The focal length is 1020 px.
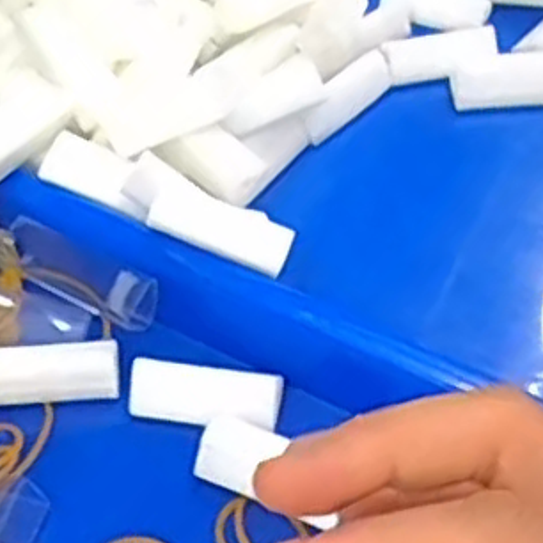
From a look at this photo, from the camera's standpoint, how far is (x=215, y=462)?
0.30m

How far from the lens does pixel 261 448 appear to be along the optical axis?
29.7 cm

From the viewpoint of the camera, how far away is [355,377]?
0.31 m

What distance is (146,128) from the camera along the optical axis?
1.159ft

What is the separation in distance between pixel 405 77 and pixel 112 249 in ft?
0.48

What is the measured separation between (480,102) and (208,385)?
6.73 inches

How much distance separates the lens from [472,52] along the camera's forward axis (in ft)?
1.34

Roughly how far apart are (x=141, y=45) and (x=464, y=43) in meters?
0.13

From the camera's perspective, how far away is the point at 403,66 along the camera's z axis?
0.41 metres

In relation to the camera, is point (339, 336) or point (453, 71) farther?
point (453, 71)

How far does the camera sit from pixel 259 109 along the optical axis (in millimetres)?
370

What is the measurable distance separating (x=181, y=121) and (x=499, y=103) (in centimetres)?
13.1

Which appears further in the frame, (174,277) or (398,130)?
(398,130)

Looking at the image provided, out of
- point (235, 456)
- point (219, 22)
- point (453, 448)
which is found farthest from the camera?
point (219, 22)

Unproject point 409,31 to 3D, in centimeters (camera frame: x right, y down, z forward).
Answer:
(5.8, -10.2, 42.7)

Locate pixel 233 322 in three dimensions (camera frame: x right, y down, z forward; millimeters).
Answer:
(-12, 16, 327)

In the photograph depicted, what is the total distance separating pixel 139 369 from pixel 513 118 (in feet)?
0.60

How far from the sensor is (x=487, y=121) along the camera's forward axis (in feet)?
1.30

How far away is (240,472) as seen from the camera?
0.30 meters

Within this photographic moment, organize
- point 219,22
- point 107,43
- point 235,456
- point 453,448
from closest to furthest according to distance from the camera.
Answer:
point 453,448 → point 235,456 → point 107,43 → point 219,22

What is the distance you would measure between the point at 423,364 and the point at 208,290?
0.240 ft

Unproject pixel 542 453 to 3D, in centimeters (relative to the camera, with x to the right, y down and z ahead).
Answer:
(5.0, 3.4, 18.8)
